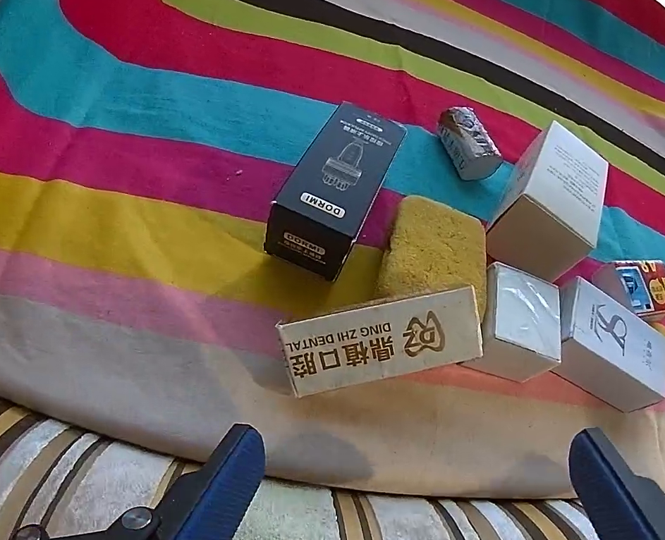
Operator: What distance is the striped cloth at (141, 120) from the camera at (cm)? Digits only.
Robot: 23.3
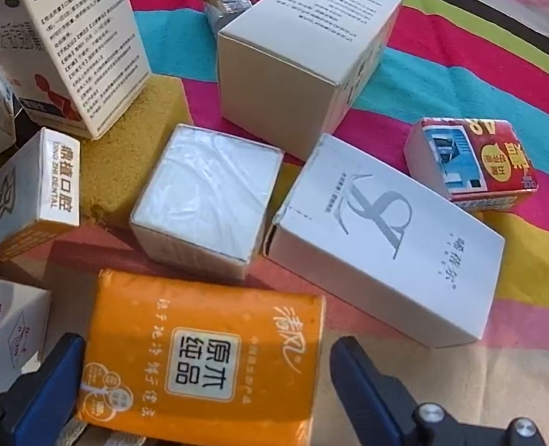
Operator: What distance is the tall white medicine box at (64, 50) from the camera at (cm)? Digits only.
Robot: 8.4
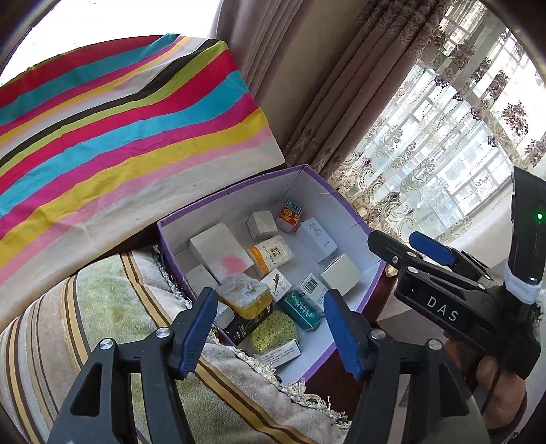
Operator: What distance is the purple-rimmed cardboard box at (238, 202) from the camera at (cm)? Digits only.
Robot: 33.2
